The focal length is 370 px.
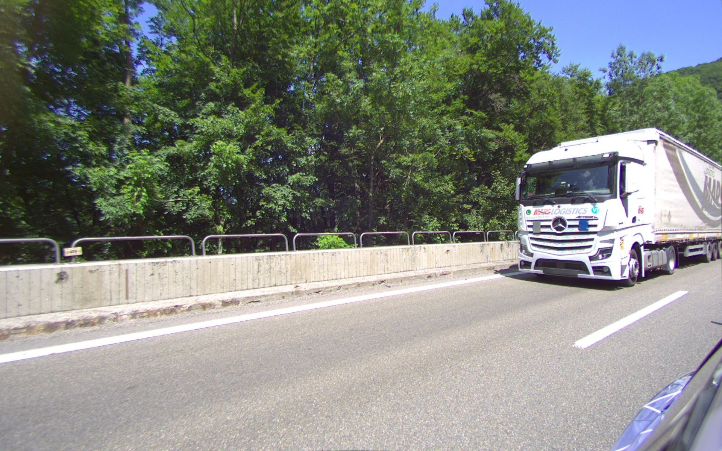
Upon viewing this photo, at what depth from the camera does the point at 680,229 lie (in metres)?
11.5

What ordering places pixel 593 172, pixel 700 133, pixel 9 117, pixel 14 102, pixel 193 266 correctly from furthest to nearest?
pixel 700 133 > pixel 593 172 > pixel 9 117 > pixel 14 102 > pixel 193 266

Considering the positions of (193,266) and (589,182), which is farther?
(589,182)

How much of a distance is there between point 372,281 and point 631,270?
6138 mm

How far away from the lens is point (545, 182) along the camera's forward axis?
440 inches

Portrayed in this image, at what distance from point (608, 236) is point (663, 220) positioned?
11.3ft

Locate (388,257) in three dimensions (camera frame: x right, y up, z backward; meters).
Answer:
(0.88, -0.96, -10.27)

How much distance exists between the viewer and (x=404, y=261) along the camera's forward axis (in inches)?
419

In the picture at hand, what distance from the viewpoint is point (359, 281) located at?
8.62 metres

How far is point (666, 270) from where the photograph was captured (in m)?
11.5

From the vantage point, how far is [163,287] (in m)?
6.67

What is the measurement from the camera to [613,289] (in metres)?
8.44

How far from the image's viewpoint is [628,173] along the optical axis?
28.3 feet

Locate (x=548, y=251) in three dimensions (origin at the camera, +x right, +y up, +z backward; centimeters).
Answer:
(521, -80, -1012)

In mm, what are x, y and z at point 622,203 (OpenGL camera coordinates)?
(6199, 397, -8673)

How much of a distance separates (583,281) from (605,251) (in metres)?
1.31

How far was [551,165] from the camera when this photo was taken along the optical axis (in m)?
9.76

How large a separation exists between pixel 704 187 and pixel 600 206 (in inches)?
327

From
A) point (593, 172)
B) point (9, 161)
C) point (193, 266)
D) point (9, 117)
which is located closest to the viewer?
point (193, 266)

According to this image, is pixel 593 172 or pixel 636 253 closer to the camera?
pixel 636 253

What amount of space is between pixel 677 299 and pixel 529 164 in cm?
451

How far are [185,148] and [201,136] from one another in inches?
51.3

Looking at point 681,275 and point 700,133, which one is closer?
point 681,275
